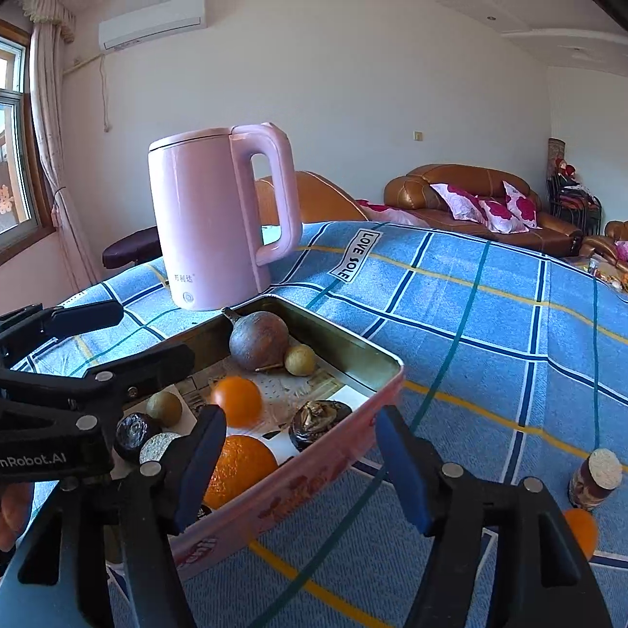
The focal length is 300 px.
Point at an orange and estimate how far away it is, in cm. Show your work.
Location: (237, 395)
Edges: (222, 379), (255, 423)
Apparent size = sqrt((255 - 222)^2 + (423 - 379)^2) = 55 px
Actual size: about 3.9 cm
Distance = focal length * actual size / apparent size = 300 * 3.9 / 55 = 21.3 cm
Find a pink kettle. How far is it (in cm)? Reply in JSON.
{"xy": [203, 181], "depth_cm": 27.9}
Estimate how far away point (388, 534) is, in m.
0.125
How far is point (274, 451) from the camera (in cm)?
17.9
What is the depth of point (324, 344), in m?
0.236
